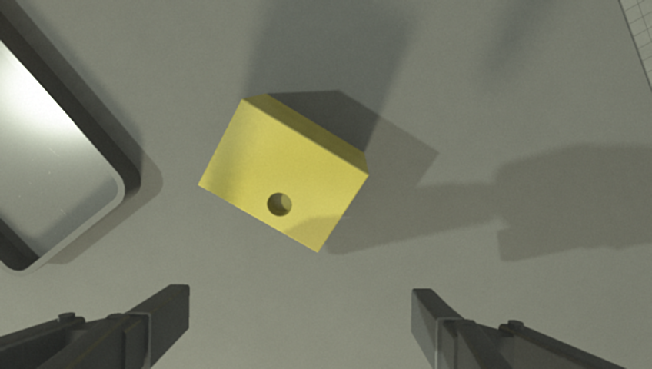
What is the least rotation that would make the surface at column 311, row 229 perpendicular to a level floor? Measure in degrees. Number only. 90
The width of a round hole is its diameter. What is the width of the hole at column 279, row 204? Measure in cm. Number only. 1
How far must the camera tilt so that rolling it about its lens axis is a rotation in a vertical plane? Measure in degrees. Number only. 73
